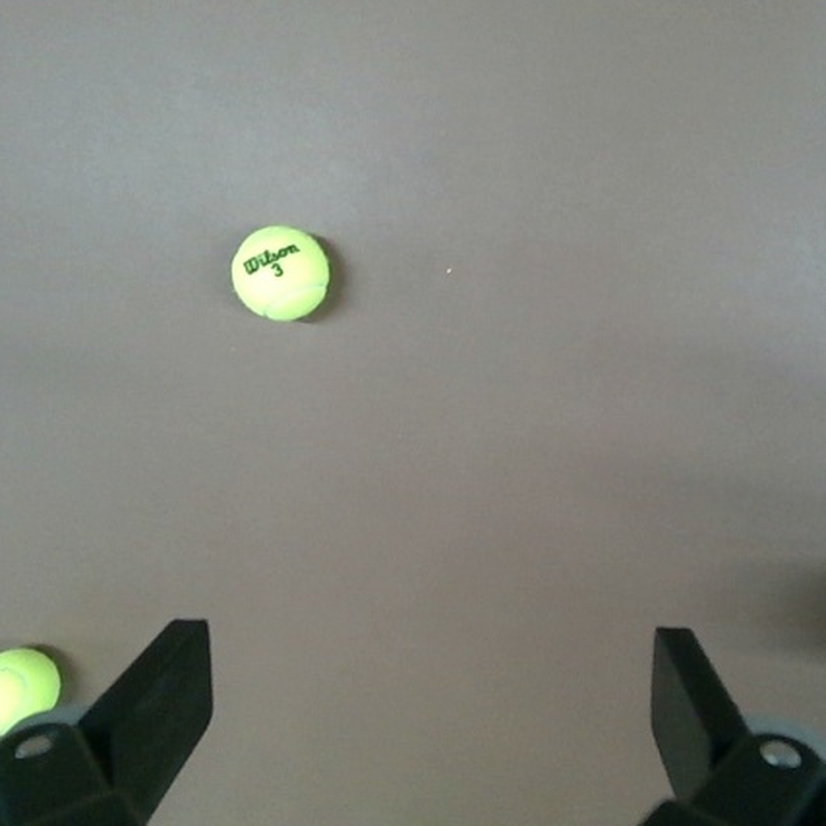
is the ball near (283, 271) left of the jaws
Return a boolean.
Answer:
True
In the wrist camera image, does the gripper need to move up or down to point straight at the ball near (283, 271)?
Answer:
Up.
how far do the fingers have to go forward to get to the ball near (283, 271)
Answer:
37.3 cm.
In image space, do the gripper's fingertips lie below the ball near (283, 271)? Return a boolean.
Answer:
True.
